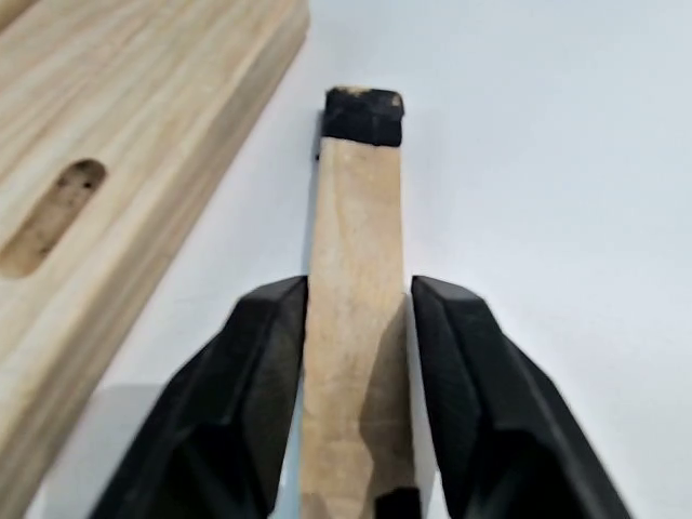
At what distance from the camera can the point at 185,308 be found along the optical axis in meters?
0.10

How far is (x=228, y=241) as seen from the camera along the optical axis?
0.11 metres

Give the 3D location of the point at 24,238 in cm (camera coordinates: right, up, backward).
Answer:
(-8.0, 0.9, -7.9)

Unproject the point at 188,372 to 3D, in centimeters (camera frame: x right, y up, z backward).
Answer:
(-3.1, -1.9, -6.3)

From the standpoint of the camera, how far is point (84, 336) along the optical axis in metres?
0.08

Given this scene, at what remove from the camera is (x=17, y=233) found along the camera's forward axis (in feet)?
0.26

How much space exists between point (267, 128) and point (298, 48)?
4.3 cm

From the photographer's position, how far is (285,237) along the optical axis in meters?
0.11

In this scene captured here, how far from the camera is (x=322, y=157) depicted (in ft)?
0.36

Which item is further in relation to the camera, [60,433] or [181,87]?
[181,87]

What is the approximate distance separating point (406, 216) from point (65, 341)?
0.325ft

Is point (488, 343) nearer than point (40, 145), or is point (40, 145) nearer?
point (488, 343)

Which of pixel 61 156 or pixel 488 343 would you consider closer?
pixel 488 343

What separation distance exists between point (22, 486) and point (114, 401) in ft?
0.08

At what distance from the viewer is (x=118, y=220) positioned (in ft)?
0.28

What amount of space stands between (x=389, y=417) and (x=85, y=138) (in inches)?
4.43

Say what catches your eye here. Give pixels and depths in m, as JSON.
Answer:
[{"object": "short crossbar", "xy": [362, 216], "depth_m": 0.103}]

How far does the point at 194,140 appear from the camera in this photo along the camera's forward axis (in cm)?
9.7
